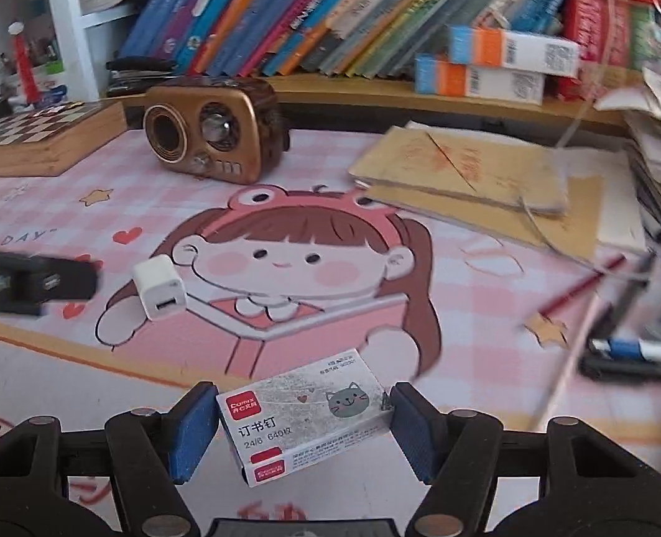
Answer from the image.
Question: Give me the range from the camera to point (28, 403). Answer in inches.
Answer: Approx. 8.3 inches.

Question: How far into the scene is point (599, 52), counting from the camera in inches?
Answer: Approx. 17.6 inches.

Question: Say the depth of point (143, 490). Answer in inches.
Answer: Approx. 2.5 inches.

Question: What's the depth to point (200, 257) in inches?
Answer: Approx. 12.5 inches.

